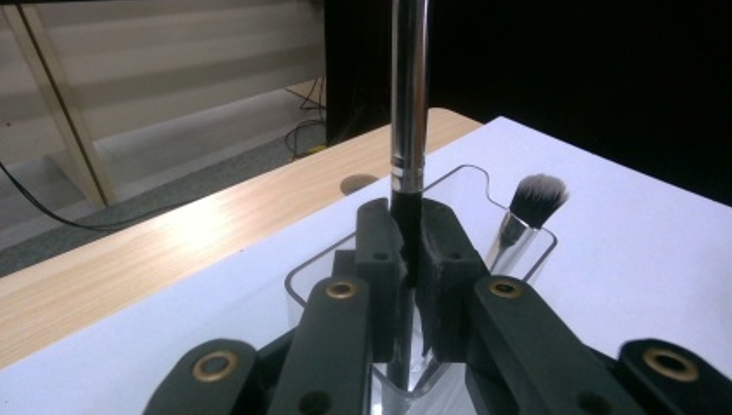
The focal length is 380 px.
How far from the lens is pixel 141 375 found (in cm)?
19.8

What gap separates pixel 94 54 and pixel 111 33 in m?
0.076

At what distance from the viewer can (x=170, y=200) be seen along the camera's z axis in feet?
4.521

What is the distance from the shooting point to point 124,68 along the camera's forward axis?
1.113 meters

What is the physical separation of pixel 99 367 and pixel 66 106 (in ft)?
3.817

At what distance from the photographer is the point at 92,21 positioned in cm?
100.7

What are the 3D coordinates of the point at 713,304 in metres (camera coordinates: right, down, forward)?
(0.258, 0.072, 0.276)

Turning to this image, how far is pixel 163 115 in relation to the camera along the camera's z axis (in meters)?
1.266

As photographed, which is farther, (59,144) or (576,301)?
(59,144)

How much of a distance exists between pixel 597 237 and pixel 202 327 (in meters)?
0.321

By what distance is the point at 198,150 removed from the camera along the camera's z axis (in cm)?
158.6

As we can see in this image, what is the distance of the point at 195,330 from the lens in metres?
0.222

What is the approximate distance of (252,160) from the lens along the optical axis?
64.86 inches

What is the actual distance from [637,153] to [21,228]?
66.78 inches

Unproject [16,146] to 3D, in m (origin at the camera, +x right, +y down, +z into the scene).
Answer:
(-0.940, -0.163, 1.006)

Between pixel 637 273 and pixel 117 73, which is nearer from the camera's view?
pixel 637 273

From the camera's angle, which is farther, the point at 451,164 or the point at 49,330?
the point at 451,164
